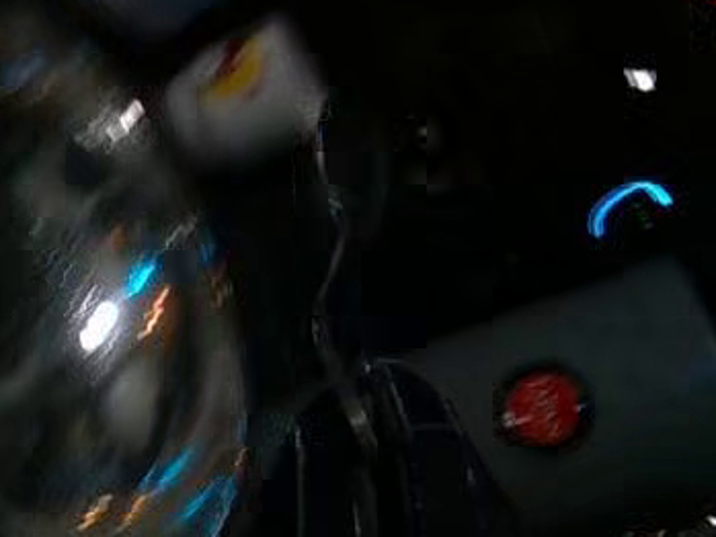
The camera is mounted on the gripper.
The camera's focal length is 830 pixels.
**Question:** I'm trying to figure out if pixel x=370, y=443 or pixel x=509, y=425 is closer to the camera. Which?
**Answer:** pixel x=370, y=443

**Question:** distance camera pixel x=595, y=328
[millimeters] Number only.
**Answer:** 449

**Question:** Tell me the distance from the viewpoint to pixel x=524, y=433. [millimeters] Number only.
**Answer:** 436

**Question:** Tell me the distance from the camera to pixel x=589, y=427. [millimeters] Number only.
**Answer:** 431

